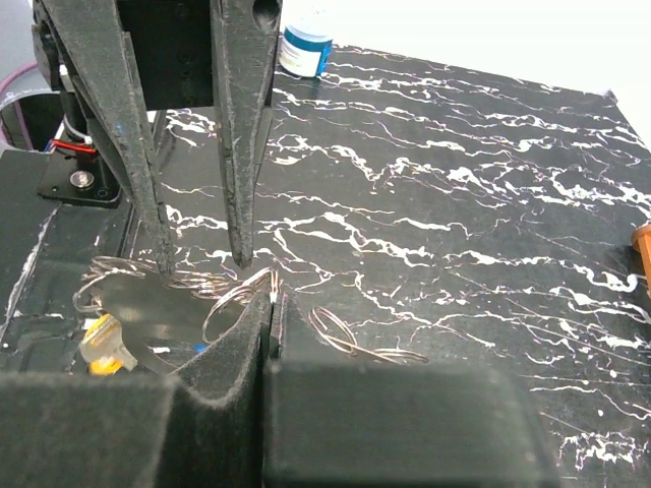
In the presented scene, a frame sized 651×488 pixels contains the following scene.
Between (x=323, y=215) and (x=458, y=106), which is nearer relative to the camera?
(x=323, y=215)

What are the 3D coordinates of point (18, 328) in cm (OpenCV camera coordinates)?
(-22.4, 6.2, 30.5)

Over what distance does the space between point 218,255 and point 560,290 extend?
0.353 m

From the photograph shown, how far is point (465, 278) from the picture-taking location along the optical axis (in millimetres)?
448

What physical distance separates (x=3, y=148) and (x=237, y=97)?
15.20 inches

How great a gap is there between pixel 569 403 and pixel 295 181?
0.326 m

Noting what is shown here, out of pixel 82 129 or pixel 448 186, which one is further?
pixel 448 186

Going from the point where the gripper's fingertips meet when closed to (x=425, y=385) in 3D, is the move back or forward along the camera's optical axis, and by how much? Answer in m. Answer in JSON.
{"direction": "back", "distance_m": 0.115}

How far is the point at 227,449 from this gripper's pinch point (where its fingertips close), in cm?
9.7

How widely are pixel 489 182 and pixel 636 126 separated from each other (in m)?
0.381

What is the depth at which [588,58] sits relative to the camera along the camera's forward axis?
762 mm

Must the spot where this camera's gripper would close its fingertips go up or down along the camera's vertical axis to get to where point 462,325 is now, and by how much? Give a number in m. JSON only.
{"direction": "down", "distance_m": 0.056}

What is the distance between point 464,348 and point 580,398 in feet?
0.360

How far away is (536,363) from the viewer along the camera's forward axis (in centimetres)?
40.7

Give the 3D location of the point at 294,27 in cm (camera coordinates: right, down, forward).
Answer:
(-3.9, -26.9, 54.8)

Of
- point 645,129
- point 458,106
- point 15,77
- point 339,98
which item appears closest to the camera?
point 15,77

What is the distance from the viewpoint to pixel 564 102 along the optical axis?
2.390 feet

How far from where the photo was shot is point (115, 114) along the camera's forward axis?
121 mm

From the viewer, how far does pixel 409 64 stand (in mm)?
679

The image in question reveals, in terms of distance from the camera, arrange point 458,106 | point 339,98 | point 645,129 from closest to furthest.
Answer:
point 339,98 < point 458,106 < point 645,129

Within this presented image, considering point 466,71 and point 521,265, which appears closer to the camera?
point 521,265

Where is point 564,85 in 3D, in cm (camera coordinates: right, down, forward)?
(41.6, -27.6, 79.5)

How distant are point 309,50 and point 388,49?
18.9 centimetres

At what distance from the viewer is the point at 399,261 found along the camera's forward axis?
17.23 inches

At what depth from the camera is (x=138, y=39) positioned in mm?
149

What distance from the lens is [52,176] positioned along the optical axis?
1.263 ft

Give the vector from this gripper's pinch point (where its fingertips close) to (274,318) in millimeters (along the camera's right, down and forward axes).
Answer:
(4, 1, -33)
